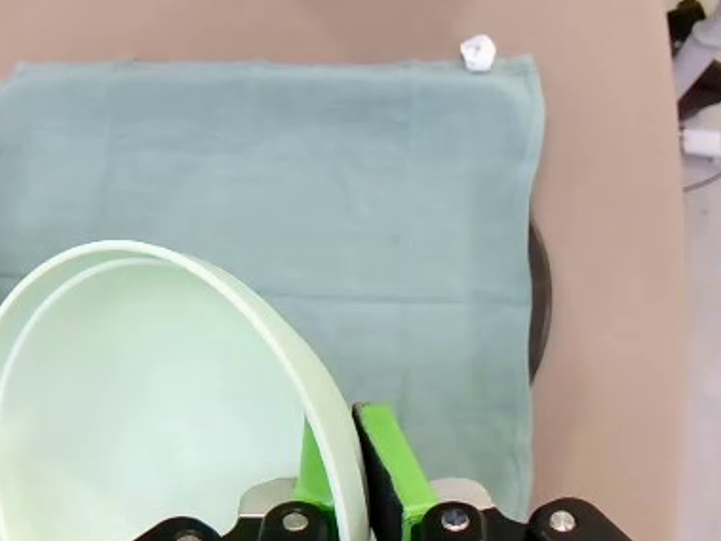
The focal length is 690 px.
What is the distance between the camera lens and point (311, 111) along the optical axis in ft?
1.504

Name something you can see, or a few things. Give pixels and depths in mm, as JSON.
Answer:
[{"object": "mat", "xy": [303, 172], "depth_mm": 460}]

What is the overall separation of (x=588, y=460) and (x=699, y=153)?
3.761 feet

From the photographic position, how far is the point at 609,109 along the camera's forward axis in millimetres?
464

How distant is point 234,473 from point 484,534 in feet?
0.272

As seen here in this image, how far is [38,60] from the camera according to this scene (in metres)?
0.501

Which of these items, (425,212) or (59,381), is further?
(425,212)

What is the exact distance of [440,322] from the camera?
0.436m

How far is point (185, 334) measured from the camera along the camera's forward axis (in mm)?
167

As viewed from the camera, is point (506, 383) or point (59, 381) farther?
point (506, 383)

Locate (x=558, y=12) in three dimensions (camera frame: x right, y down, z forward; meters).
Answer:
(0.149, -0.193, 0.480)

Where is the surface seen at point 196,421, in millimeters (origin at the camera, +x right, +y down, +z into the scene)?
(-41, 38, 169)

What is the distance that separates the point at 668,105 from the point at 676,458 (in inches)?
9.82

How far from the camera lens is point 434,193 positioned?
453 millimetres

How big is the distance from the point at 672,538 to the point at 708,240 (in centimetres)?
109.3

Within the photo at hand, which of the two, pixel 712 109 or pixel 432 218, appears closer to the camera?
pixel 432 218

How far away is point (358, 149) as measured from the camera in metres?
0.458

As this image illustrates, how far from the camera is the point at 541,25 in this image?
479 millimetres
